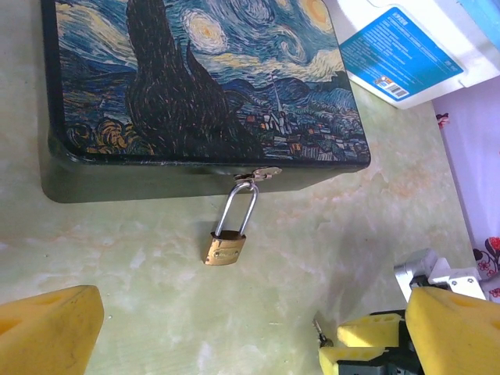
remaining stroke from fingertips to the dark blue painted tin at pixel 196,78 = 119 millimetres
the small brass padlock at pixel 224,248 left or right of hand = Left
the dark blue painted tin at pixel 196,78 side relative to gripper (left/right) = Left
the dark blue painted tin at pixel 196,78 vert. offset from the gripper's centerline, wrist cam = Up: 40 millimetres
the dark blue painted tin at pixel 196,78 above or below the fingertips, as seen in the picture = Above
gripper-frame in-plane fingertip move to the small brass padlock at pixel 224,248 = Left: 23 millimetres / down: 85 millimetres
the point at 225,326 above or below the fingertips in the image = Below
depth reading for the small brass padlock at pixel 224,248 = 237 millimetres
